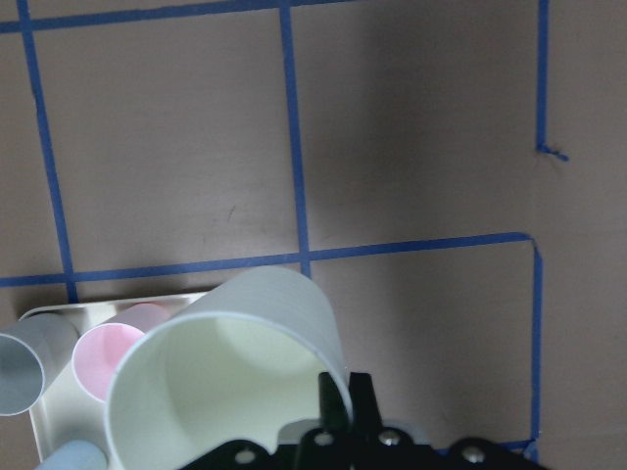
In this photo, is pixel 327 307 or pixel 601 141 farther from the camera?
pixel 601 141

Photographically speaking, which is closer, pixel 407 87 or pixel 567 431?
pixel 407 87

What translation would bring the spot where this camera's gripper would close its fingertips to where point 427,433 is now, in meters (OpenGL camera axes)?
(0.112, -0.165, -0.347)

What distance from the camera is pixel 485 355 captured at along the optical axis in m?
0.499

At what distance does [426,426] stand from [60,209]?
1.477ft

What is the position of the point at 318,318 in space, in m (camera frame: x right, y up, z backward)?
(0.000, -0.031, -0.165)

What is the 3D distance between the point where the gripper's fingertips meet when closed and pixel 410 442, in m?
0.048

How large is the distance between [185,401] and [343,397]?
0.255 feet

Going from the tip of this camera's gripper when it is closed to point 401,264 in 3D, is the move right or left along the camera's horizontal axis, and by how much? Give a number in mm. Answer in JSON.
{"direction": "right", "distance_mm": 76}

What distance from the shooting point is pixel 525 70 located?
449 millimetres

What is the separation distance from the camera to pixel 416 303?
48.4cm

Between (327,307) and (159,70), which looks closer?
(327,307)

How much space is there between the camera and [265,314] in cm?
13.9

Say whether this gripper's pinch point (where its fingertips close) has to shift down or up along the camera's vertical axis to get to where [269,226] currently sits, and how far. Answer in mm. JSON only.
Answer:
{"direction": "up", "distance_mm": 67}

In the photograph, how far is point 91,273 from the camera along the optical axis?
0.458 m

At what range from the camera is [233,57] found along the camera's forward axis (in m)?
0.432

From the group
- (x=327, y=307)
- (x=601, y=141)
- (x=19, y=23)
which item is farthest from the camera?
(x=601, y=141)

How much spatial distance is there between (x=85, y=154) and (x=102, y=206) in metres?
0.052

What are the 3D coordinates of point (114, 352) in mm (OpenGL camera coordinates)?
(-202, -118, -450)

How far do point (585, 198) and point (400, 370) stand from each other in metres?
0.268

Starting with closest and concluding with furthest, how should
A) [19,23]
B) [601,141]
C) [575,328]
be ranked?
[19,23] → [601,141] → [575,328]

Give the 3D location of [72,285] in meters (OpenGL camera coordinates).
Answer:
(-0.248, -0.052, -0.458)

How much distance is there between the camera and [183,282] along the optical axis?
46.5 centimetres

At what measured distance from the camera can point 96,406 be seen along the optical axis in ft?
1.577

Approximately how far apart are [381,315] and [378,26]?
29.1 centimetres

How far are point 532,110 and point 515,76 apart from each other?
38 millimetres

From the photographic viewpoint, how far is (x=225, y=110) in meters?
0.440
